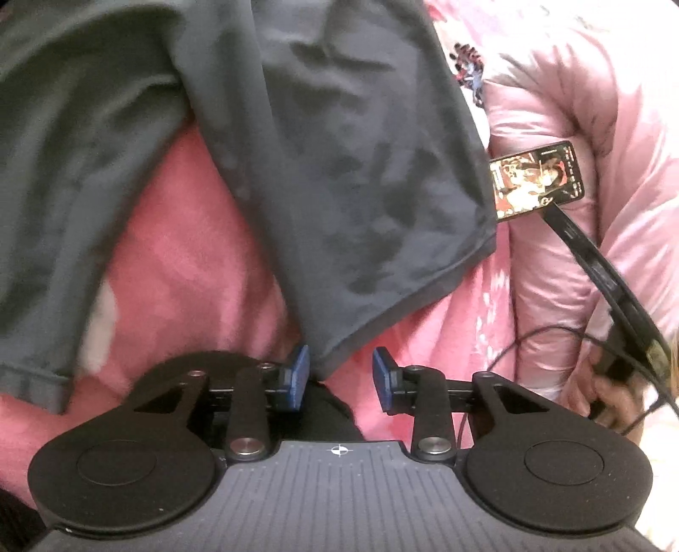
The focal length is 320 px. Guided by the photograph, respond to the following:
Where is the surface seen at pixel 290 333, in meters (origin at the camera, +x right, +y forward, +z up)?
(-0.033, 0.197, -0.034)

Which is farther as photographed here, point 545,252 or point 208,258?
point 545,252

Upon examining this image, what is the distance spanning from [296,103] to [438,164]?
5.35 inches

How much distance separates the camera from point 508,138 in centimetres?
33.0

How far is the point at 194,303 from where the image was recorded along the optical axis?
152mm

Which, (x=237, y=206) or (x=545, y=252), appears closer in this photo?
(x=237, y=206)

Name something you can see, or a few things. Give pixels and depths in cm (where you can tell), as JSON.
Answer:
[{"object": "pink padded jacket", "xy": [594, 106]}, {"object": "phone", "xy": [535, 181], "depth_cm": 31.1}, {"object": "pink bed cover", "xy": [182, 272], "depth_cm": 14.8}, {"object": "dark garment", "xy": [340, 161], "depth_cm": 19.1}]

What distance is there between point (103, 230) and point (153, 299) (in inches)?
1.73

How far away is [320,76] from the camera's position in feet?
0.575

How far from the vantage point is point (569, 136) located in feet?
0.990

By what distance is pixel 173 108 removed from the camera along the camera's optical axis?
0.128m

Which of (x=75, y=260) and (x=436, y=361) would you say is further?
(x=436, y=361)

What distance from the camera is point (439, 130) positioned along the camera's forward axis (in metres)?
0.252

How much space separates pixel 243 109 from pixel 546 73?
0.372m

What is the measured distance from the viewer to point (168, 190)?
0.141m

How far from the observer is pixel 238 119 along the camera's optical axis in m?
0.139

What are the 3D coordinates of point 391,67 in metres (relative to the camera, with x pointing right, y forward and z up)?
(0.040, 0.215, 0.172)

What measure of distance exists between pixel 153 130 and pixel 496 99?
1.283 ft
